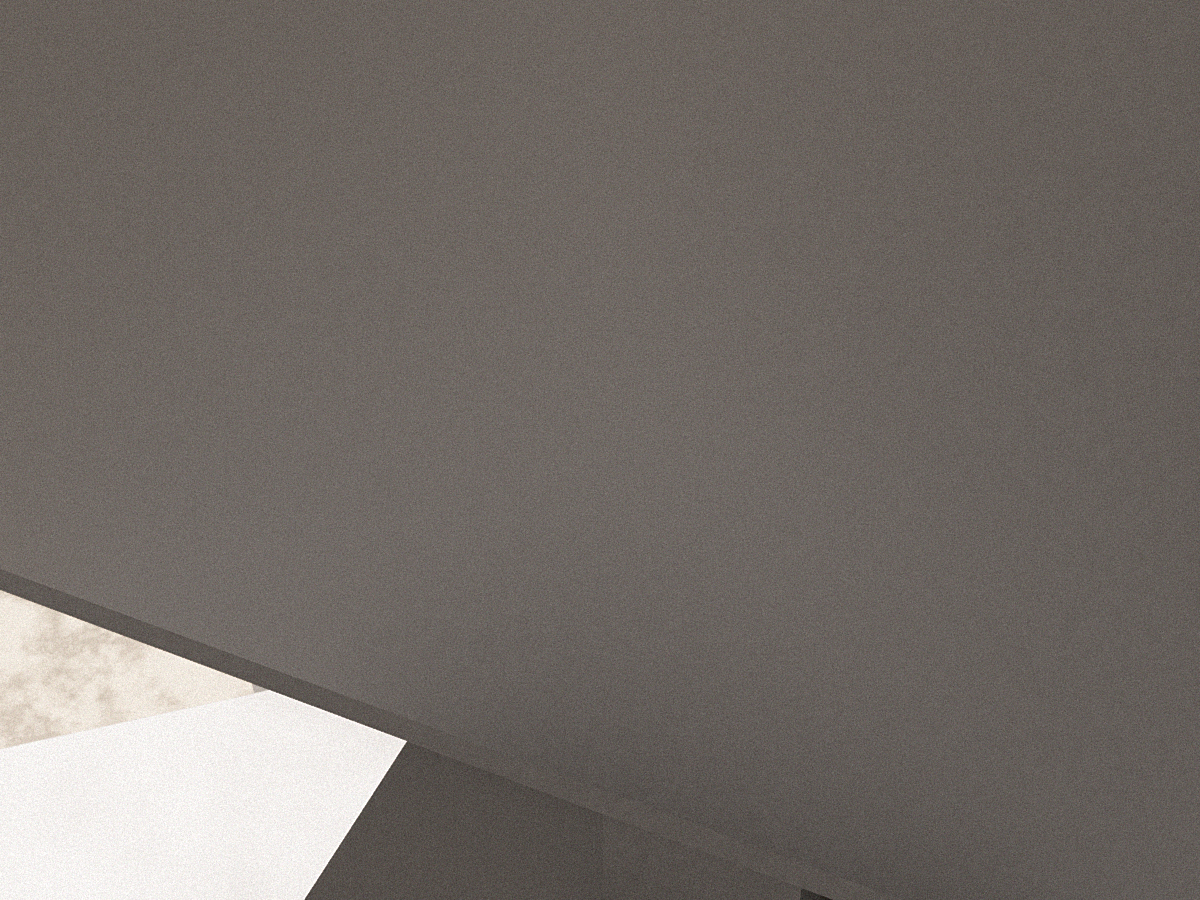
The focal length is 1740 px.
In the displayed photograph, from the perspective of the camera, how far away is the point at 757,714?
38.7 centimetres

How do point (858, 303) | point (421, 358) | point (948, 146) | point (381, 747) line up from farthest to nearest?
point (381, 747) > point (421, 358) > point (858, 303) > point (948, 146)

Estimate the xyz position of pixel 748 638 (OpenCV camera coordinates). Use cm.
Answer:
(3.2, 4.0, 37.1)

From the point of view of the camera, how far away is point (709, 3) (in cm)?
27.5

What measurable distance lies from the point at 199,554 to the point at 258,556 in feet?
0.07

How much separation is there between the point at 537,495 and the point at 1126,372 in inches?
5.18

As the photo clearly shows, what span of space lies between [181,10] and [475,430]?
102 millimetres

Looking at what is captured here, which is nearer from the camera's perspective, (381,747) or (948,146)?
(948,146)

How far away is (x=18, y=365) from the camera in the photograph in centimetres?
41.9

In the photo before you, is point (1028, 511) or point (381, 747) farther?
point (381, 747)

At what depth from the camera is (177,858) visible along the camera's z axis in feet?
1.71

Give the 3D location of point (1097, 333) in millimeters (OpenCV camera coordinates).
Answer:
(81, -19, 284)

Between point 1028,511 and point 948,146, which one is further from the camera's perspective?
point 1028,511

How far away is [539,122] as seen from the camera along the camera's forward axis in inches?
11.98

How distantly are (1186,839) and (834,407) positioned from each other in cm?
12.1

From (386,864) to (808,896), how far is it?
0.13 metres

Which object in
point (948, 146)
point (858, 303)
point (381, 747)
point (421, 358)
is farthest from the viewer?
point (381, 747)

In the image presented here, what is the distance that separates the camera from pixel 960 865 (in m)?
0.39

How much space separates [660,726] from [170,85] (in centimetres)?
17.9

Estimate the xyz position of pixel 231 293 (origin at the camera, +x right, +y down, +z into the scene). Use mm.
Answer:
(-78, -33, 368)

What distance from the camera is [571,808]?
52.3 centimetres

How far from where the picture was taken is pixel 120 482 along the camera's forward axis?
0.43 m

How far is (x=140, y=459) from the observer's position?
0.42 m
